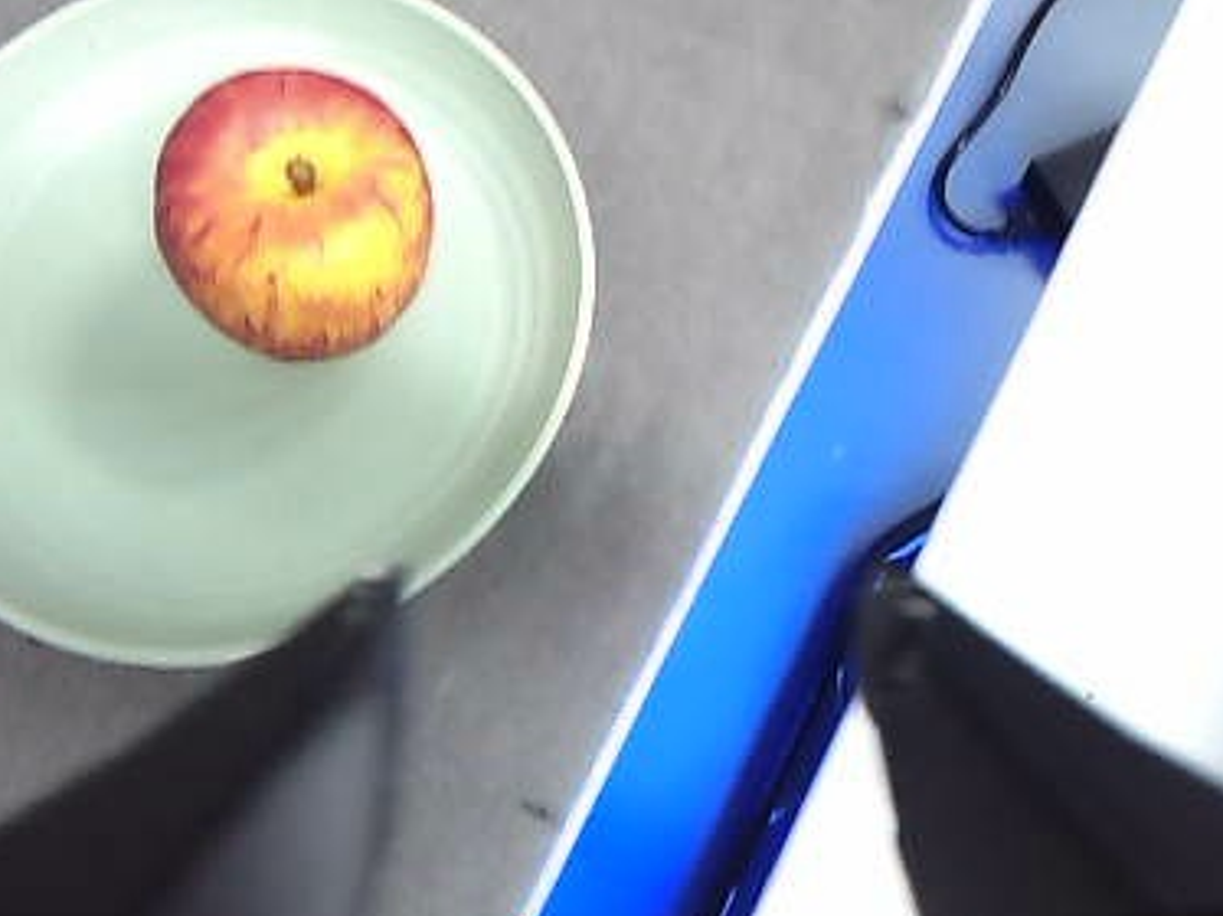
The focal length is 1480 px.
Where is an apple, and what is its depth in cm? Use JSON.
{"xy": [295, 214], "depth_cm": 35.8}
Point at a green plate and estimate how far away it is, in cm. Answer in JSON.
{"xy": [148, 492], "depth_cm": 40.5}
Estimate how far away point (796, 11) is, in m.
0.451
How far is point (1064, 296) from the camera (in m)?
0.410
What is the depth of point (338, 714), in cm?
10.6
